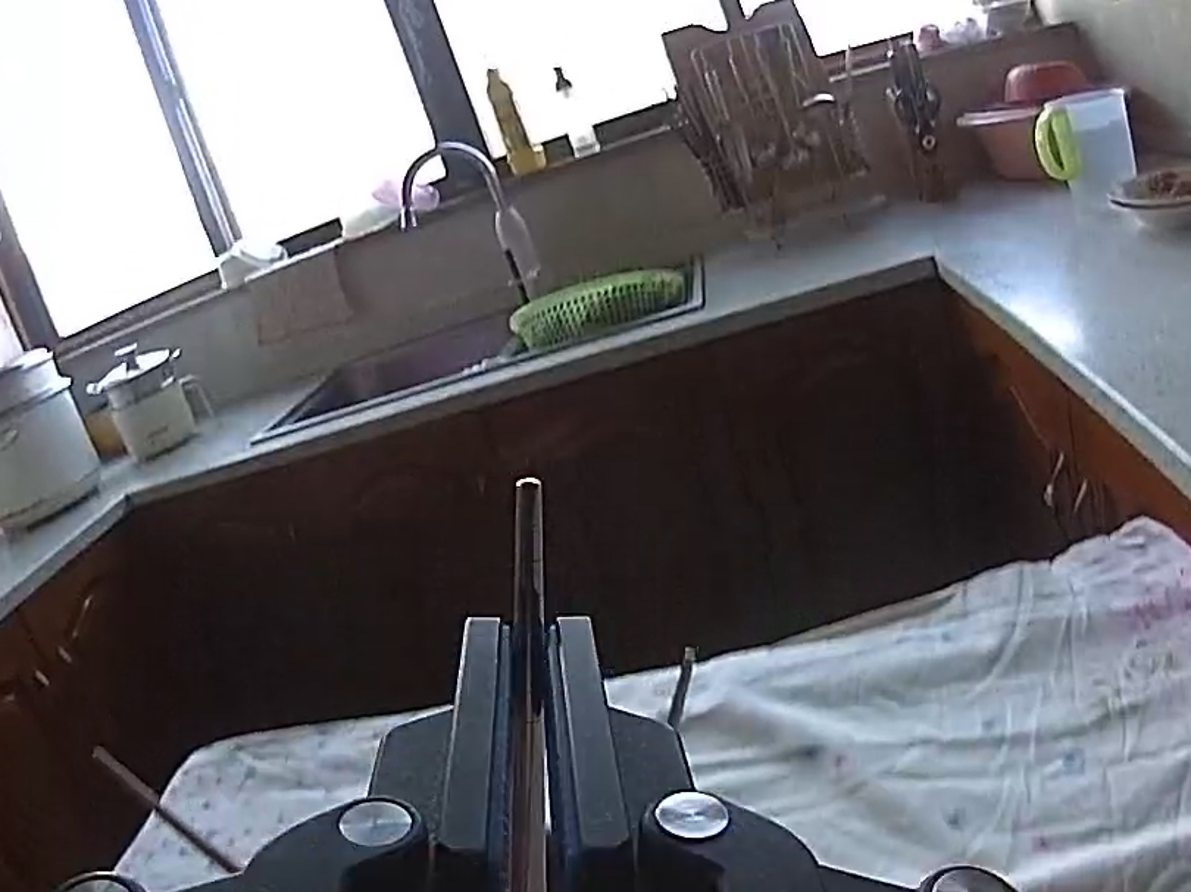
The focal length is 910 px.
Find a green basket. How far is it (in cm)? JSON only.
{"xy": [599, 306], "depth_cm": 138.6}
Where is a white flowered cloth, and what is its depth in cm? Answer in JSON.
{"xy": [1097, 723], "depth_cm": 38.8}
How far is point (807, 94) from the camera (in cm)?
144.6
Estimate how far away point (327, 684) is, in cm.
159.6
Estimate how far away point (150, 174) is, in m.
2.126
